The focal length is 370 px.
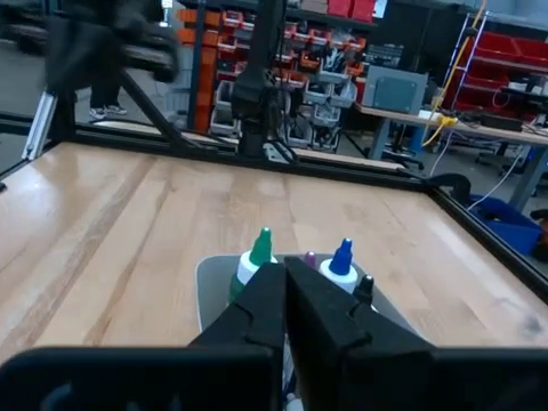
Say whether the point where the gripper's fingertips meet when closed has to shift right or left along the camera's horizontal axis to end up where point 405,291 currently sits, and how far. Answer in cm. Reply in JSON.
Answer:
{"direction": "right", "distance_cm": 14.9}

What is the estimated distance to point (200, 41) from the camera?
2.382 meters

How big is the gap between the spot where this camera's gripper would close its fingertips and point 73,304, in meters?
0.285

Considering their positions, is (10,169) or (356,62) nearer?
(10,169)

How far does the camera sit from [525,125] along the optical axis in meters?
2.683

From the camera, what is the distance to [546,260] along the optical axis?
2.459 meters

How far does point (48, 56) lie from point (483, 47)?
13.581 feet

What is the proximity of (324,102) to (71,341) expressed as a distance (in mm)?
2037

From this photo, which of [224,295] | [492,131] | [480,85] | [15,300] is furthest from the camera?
[480,85]

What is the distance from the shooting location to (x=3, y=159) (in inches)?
92.95

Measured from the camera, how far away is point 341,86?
2.175 meters

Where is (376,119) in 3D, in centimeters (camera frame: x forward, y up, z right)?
(270.3, 61.5, 72.2)

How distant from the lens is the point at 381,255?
0.507 m

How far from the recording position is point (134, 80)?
24.93 inches

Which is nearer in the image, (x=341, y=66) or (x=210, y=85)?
(x=341, y=66)

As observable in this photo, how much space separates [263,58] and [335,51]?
161.2cm

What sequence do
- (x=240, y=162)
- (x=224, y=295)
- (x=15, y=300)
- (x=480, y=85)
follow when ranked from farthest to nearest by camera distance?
(x=480, y=85), (x=240, y=162), (x=15, y=300), (x=224, y=295)

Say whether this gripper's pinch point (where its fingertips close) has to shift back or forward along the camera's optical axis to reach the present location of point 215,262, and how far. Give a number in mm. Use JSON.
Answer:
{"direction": "forward", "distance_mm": 172}

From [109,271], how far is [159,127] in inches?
14.84

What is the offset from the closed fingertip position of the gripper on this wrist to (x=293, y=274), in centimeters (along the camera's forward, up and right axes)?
(-1.8, 0.2, 0.2)

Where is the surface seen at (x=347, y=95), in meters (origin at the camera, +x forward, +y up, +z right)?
(2.180, 0.638, 0.421)

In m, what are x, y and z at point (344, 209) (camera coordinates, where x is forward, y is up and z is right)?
(0.623, -0.007, 0.114)

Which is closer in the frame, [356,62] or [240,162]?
[240,162]

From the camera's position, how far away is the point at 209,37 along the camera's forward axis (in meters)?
2.326

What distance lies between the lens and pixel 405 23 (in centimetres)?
393.9

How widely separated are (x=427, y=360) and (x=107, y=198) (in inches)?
20.89

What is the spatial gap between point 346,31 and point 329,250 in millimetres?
1920
